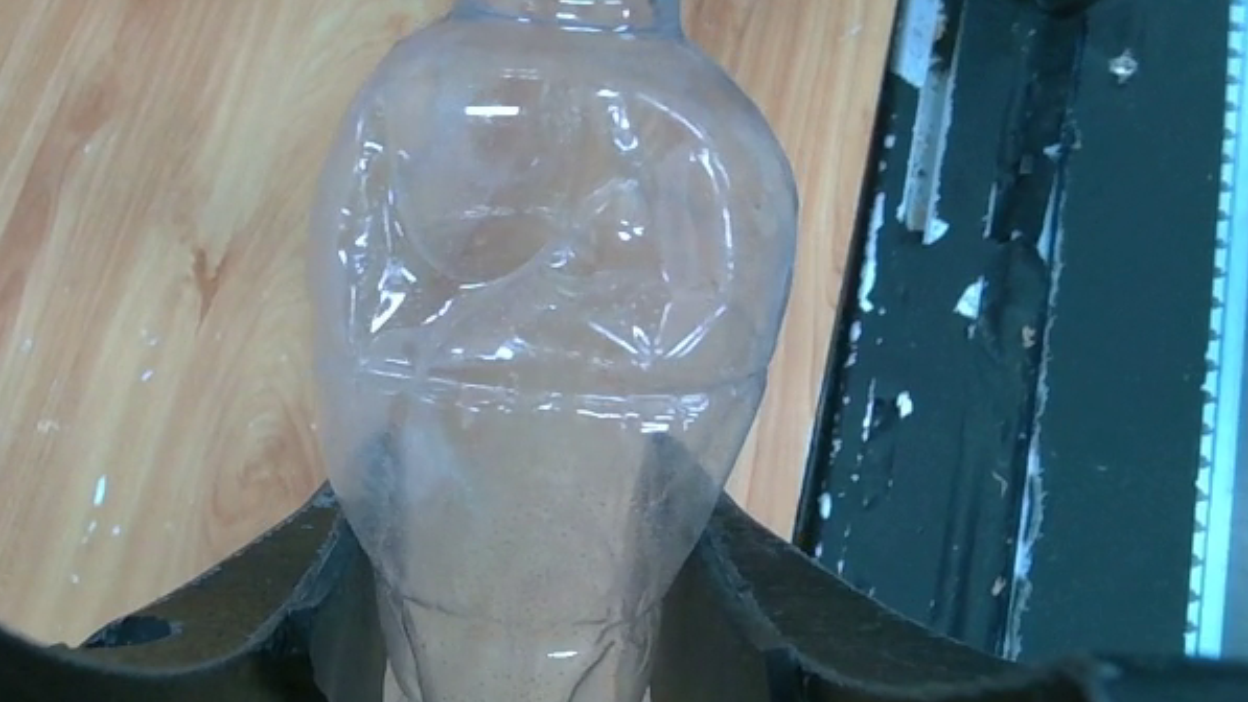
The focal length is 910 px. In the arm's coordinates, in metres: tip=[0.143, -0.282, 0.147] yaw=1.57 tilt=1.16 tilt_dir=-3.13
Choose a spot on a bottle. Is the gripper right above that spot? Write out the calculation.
Bottle: pixel (552, 230)
Spot straight below the gripper: (526, 454)
Gap right in the picture ≈ 0.003 m
Gap up in the picture ≈ 0.013 m
Picture right, in the arm's axes = (cos(yaw), sin(yaw)) = (cos(1.57), sin(1.57)) = (0.001, 1.000)
Picture up, in the arm's axes = (-sin(yaw), cos(yaw)) = (-1.000, 0.001)
Move = gap right * picture right + gap up * picture up = 0.003 * (0.001, 1.000) + 0.013 * (-1.000, 0.001) = (-0.013, 0.003) m
New position = tip + move = (0.143, -0.282) + (-0.013, 0.003) = (0.130, -0.279) m
Distance to move = sqrt((-0.013)^2 + 0.003^2) = 0.013 m
Lined up (within 0.02 m)? 0.013 < 0.02, so yes
